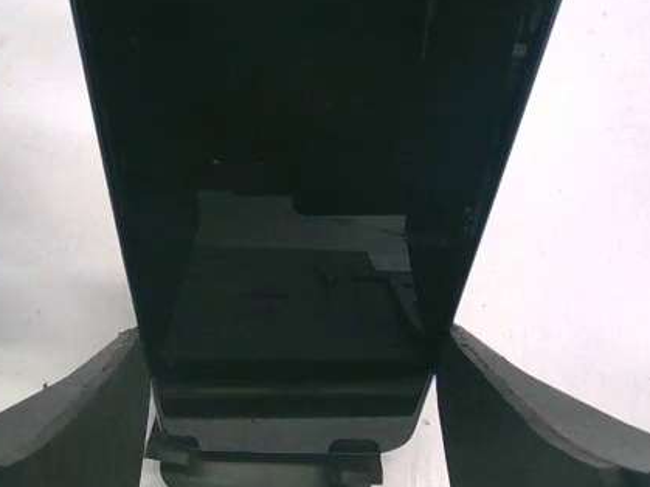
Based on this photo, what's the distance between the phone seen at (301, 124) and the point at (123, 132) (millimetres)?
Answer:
Straight line: 30 millimetres.
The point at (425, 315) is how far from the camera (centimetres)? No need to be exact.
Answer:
It's about 14 centimetres away.
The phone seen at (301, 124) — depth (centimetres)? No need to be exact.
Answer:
11 centimetres.
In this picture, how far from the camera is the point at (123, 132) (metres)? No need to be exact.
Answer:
0.10 metres or so.
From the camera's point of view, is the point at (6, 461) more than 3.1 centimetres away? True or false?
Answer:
True.
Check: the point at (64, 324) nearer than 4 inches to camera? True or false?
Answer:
False.
